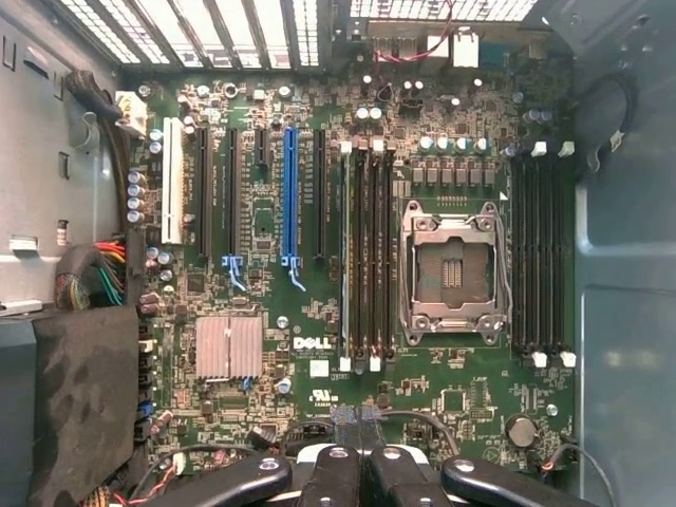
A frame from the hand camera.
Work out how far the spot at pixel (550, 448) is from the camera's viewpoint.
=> 303 millimeters, roughly.
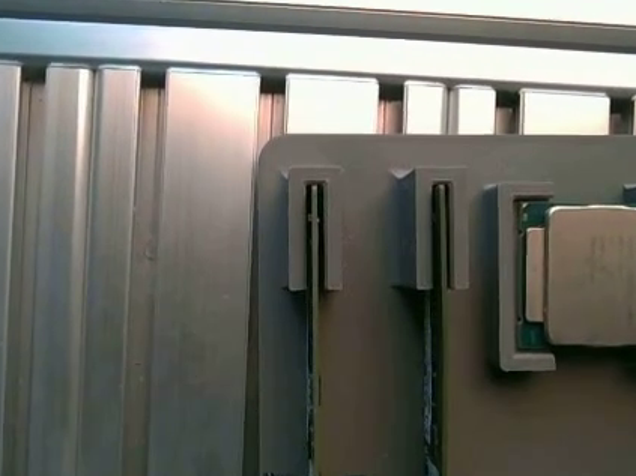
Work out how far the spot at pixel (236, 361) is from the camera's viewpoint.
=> 195 millimeters, roughly.
